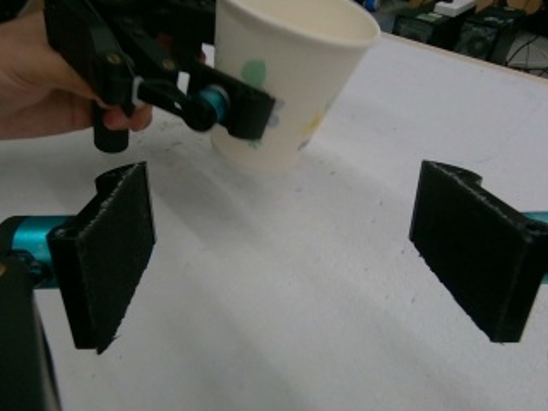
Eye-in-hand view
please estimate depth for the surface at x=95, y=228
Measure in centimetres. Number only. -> 7.4
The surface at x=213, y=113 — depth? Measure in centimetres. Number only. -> 15.0
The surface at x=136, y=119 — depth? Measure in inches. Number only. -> 9.0
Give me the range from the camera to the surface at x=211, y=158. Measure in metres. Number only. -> 0.285
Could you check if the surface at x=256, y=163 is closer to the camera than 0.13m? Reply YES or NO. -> NO
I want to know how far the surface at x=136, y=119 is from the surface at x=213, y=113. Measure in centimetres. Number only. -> 10.1
